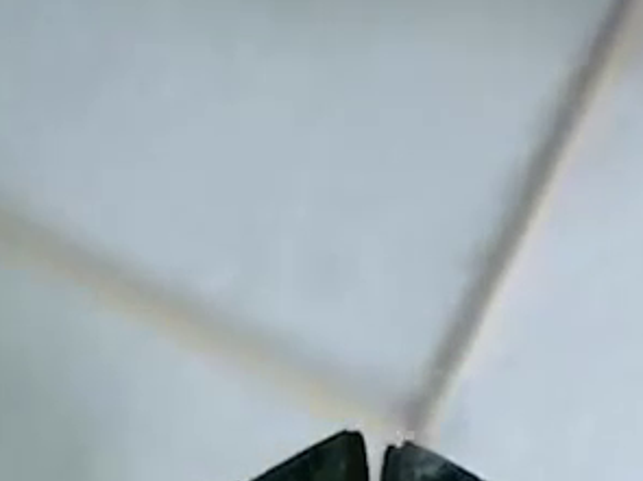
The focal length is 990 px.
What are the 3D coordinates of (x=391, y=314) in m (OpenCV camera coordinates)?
(0.016, 0.017, 0.226)

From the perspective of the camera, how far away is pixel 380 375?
0.749 ft

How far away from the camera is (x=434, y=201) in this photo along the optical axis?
221 millimetres

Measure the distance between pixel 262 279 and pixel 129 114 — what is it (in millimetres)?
45

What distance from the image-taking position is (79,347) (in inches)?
8.68

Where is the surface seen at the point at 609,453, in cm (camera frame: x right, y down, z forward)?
(7.1, 5.3, 23.8)

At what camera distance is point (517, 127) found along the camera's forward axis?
0.719 ft

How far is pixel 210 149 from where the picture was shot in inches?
8.45

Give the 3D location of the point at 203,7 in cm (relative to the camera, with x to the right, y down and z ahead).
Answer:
(-2.4, -4.8, 20.9)

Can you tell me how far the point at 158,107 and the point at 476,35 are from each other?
7.0 cm

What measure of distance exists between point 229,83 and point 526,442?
0.11m

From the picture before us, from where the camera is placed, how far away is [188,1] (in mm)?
209

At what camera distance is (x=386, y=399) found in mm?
230

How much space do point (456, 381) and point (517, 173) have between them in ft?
0.17

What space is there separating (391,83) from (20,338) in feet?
0.32

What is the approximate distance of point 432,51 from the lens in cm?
21.5

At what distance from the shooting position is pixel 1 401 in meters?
0.22
